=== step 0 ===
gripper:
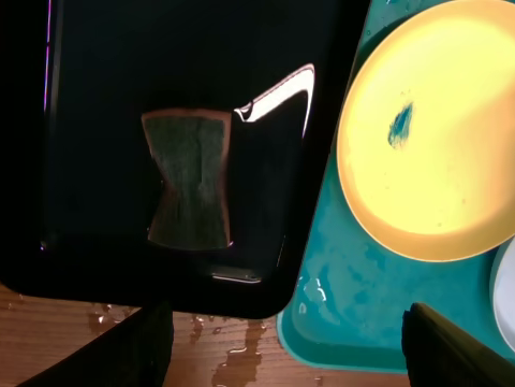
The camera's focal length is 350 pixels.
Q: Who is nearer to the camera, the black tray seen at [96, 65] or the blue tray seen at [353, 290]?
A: black tray
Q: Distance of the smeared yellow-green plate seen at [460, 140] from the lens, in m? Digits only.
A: 0.252
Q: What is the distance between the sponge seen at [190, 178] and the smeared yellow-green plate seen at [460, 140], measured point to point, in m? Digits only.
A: 0.201
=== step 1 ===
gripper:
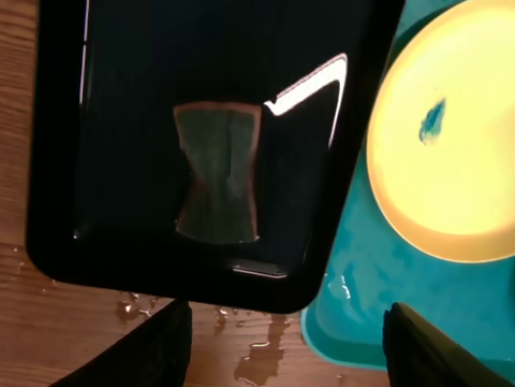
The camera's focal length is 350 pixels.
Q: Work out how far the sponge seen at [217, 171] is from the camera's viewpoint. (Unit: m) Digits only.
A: 0.226
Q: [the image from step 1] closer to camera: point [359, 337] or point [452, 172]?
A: point [452, 172]
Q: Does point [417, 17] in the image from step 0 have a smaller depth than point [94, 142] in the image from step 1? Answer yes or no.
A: yes
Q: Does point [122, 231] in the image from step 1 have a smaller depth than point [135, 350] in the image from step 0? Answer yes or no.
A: no
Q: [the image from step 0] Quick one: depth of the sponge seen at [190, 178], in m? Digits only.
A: 0.226
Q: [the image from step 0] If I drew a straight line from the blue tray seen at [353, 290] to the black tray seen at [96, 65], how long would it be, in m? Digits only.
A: 0.252
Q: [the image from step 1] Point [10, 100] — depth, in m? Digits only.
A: 0.239
